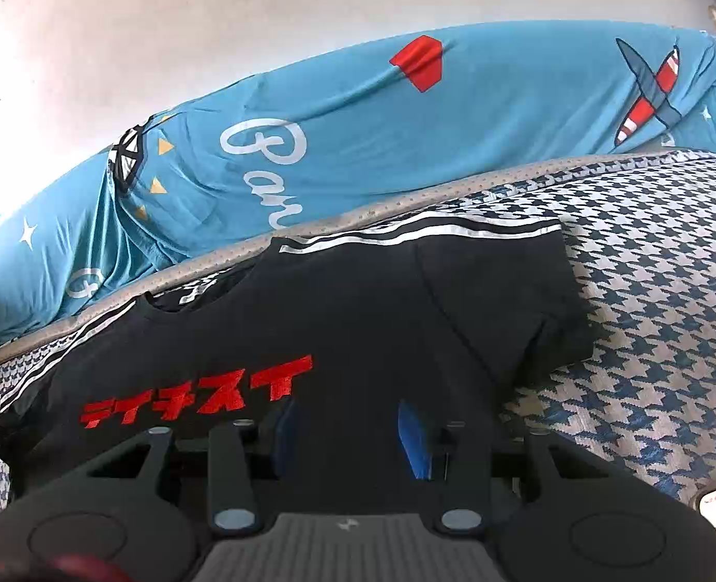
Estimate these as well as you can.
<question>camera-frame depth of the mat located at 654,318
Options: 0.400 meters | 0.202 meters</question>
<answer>0.202 meters</answer>
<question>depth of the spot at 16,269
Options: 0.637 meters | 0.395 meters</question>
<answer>0.395 meters</answer>
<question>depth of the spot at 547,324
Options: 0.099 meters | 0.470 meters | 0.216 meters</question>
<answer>0.216 meters</answer>
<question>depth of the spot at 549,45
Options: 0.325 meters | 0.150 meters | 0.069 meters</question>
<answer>0.325 meters</answer>
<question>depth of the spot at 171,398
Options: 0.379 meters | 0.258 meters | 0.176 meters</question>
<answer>0.258 meters</answer>
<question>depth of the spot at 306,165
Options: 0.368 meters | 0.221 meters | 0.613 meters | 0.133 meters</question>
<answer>0.368 meters</answer>
